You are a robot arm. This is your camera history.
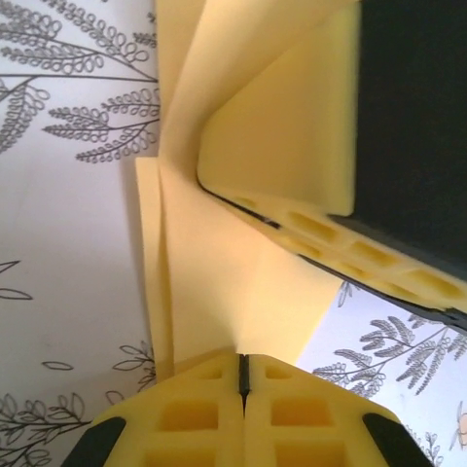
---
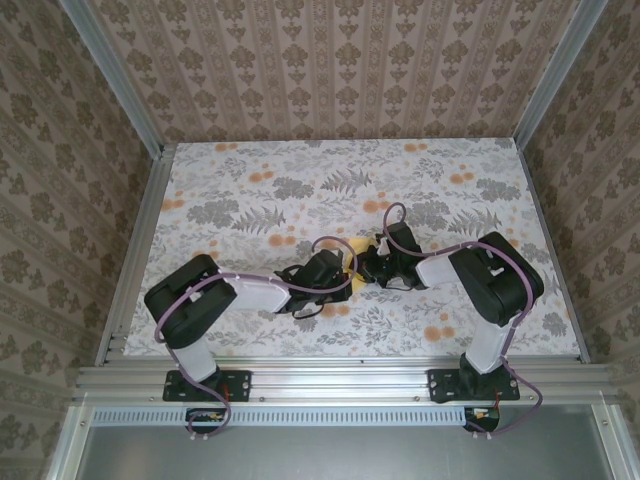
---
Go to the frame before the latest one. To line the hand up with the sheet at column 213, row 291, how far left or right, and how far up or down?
0.8 centimeters left, then 1.9 centimeters up
